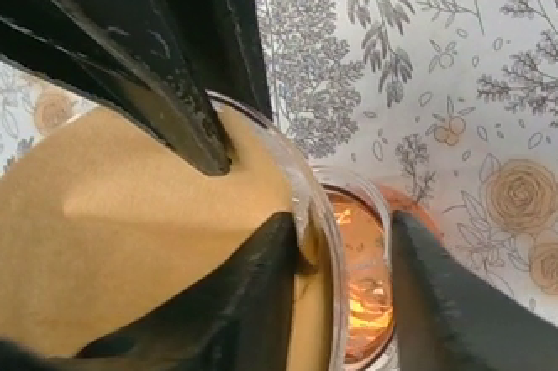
<question>How far would my fingertips travel in a straight line to get to the thin light-brown paper coffee filter at pixel (98, 227) in inches?</question>
<answer>3 in.</answer>
